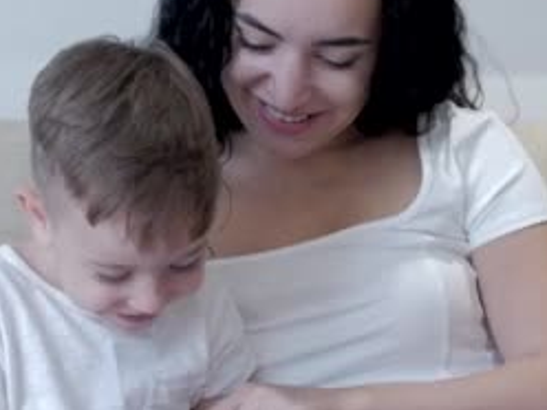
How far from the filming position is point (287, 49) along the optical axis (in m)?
1.36

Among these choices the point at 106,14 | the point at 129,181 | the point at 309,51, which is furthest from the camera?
the point at 106,14

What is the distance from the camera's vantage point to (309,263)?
1.44 metres

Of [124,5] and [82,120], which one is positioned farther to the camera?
[124,5]

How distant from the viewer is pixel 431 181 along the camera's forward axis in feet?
4.79

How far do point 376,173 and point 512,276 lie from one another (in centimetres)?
18

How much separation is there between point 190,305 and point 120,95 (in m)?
0.23

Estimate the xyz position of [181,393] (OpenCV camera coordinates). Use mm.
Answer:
(-79, 163, 1277)

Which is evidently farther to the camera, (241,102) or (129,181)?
(241,102)

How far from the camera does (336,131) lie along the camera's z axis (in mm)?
1430

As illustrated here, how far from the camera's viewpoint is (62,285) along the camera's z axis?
1.24m

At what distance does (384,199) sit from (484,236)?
0.11 meters

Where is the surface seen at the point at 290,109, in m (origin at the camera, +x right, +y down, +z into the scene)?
(0.02, -0.09, 1.37)

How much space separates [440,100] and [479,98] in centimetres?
26

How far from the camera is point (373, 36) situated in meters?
1.41

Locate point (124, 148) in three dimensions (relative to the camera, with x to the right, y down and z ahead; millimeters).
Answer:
(-115, -43, 1147)

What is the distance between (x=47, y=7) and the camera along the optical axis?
1.89 metres

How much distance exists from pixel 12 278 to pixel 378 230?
38 cm

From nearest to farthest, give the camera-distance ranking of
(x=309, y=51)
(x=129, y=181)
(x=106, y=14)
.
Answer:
(x=129, y=181), (x=309, y=51), (x=106, y=14)

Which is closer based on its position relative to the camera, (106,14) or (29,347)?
(29,347)

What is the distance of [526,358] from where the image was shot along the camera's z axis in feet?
4.51

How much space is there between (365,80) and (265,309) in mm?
239

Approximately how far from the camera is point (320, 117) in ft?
4.60
